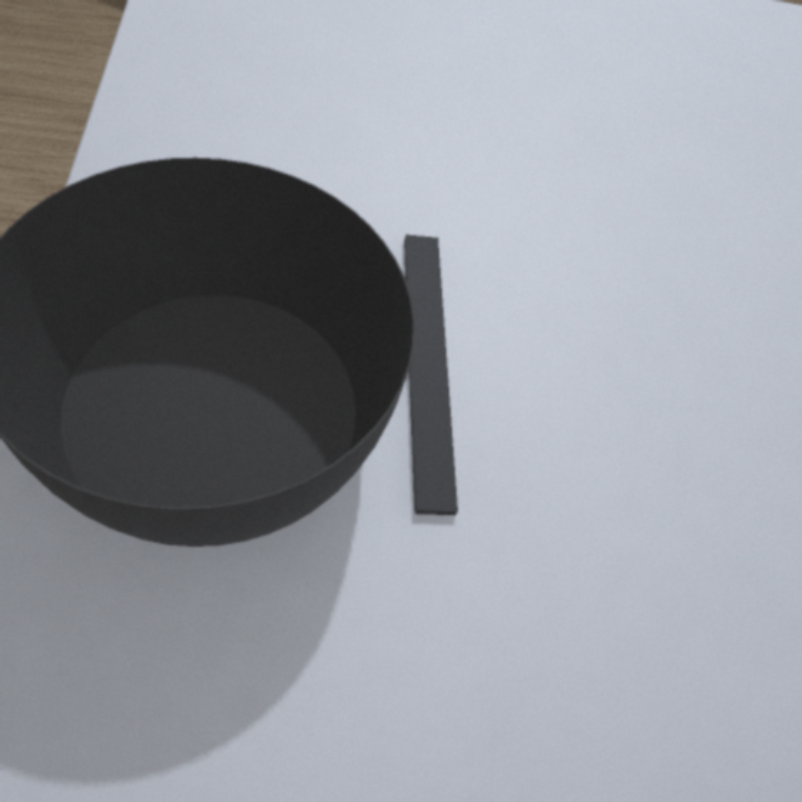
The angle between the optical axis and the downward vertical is 32 degrees.
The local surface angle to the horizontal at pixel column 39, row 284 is 82 degrees.
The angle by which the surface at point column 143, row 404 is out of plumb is 90 degrees.
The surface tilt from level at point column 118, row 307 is 66 degrees.
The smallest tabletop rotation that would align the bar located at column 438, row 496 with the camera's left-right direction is 88 degrees.
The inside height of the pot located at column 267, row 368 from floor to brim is 9 cm.
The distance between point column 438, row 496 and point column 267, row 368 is 13 cm.
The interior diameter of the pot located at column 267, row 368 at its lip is 20 cm.
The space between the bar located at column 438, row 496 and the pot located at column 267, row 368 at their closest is 3 cm.
